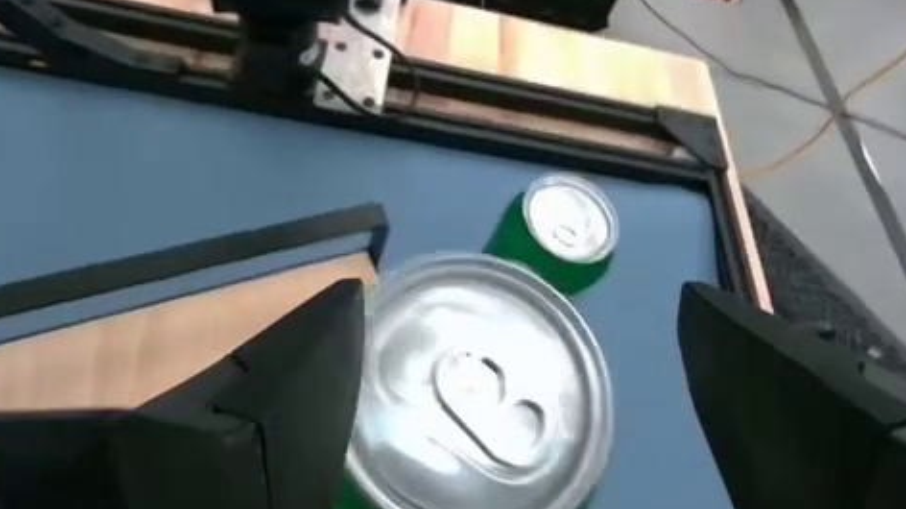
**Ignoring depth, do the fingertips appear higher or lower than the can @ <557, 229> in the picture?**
Lower

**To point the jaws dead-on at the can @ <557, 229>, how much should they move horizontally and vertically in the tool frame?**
1.3 inches right, then 2.9 inches down

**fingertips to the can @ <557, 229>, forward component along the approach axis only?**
About 8.1 inches

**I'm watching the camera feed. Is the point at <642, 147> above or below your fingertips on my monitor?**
Above

